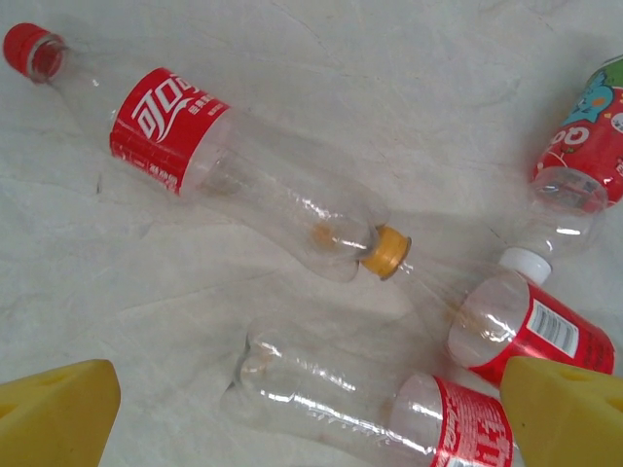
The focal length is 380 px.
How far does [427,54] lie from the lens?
312 mm

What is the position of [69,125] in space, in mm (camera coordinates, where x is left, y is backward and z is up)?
(157, -251, 72)

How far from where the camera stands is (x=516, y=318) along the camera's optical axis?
0.721 ft

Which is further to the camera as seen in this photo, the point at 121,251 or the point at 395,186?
the point at 395,186

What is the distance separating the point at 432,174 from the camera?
29.6 cm

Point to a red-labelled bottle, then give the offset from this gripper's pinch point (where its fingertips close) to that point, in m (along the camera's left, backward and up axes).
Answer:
(389, 413), offset (-0.048, -0.127, -0.068)

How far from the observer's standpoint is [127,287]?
0.243m

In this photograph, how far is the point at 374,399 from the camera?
22.3cm

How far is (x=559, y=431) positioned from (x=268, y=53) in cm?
28.5

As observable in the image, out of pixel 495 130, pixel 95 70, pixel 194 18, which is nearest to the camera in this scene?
pixel 95 70

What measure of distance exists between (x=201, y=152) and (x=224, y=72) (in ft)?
0.328

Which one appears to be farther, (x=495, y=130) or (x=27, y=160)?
(x=495, y=130)

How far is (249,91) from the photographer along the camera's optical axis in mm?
278

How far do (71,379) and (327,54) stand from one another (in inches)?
11.14

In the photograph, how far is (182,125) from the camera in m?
0.204

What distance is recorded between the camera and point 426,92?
30.6 centimetres

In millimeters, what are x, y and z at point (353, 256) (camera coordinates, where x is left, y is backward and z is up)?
(-29, -235, -13)

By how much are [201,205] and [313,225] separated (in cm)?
7.8
